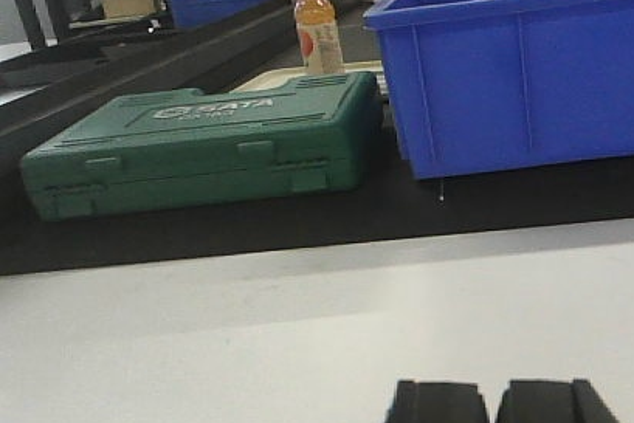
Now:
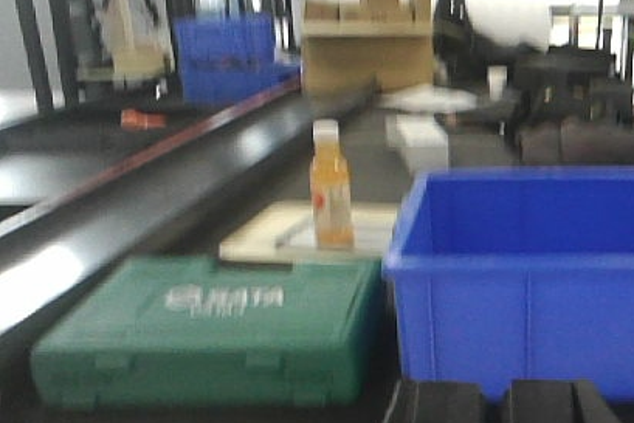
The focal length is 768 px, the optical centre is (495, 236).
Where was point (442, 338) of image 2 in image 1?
[436, 101]
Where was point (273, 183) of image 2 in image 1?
[265, 59]
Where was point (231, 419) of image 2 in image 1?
[231, 212]
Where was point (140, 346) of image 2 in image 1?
[128, 143]
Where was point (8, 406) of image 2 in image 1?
[6, 224]
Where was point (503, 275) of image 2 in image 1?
[491, 19]
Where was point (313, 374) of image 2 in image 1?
[309, 155]
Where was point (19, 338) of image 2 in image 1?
[7, 152]
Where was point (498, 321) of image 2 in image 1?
[492, 75]
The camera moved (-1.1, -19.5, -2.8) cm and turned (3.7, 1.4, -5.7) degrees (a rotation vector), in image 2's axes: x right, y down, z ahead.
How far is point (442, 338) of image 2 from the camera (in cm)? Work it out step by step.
In image 1: (436, 101)
Lens distortion: small
Without the rotation = (436, 101) rotated by (-3.7, -1.4, 5.7) degrees = (429, 145)
Parallax in y = 145 - 338 = -193 px
Pixels from centre = 145 - 236 = -91 px
Depth = (focal length * move down - pixels from centre * move ahead) / parallax = (768 * (-19.5) - (-91) * (-2.8)) / (-193) = (-14976 - 254.8) / (-193) = -15230.8 / (-193) = 78.9 cm
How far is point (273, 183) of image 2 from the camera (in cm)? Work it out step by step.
In image 1: (265, 59)
Lens distortion: small
Without the rotation = (265, 59) rotated by (-3.7, -1.4, 5.7) degrees = (264, 87)
Parallax in y = 87 - 183 = -96 px
Pixels from centre = 87 - 236 = -149 px
Depth = (focal length * move down - pixels from centre * move ahead) / parallax = (768 * (-19.5) - (-149) * (-2.8)) / (-96) = (-14976 - 417.2) / (-96) = -15393.2 / (-96) = 160.3 cm
